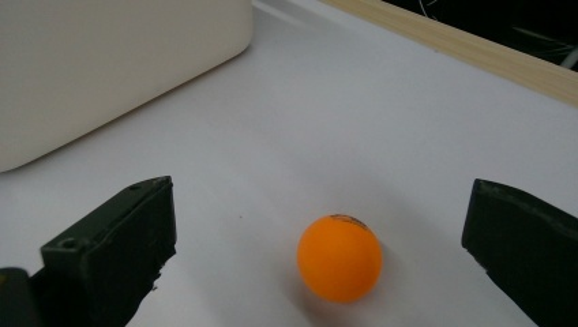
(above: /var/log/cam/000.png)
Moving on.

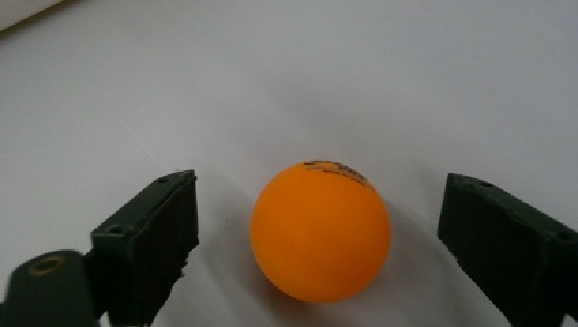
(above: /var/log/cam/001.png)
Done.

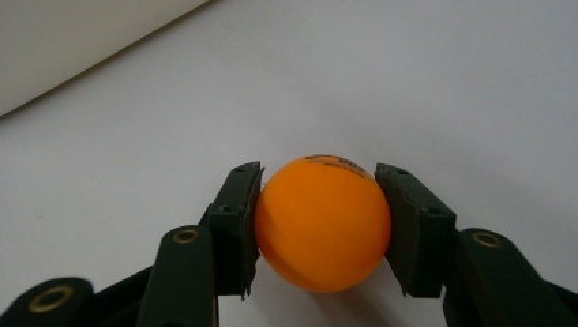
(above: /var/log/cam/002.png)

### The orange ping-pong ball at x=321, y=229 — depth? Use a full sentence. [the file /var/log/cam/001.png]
The image puts the orange ping-pong ball at x=321, y=229 at a depth of 0.074 metres.

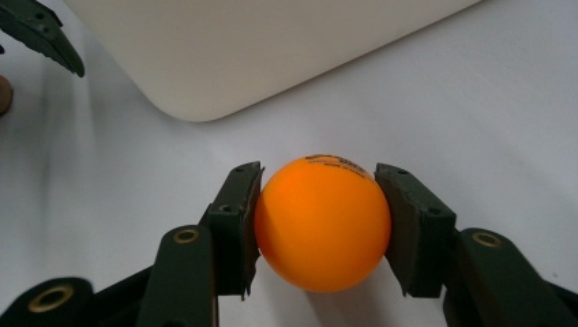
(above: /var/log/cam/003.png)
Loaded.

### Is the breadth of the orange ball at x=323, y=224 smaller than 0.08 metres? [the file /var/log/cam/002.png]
Yes.

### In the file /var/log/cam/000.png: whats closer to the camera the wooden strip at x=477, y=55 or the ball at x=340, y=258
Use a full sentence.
Out of the wooden strip at x=477, y=55 and the ball at x=340, y=258, closest to the camera is the ball.

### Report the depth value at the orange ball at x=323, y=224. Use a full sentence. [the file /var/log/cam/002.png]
The orange ball at x=323, y=224 lies at roughly 0.065 metres from the camera.

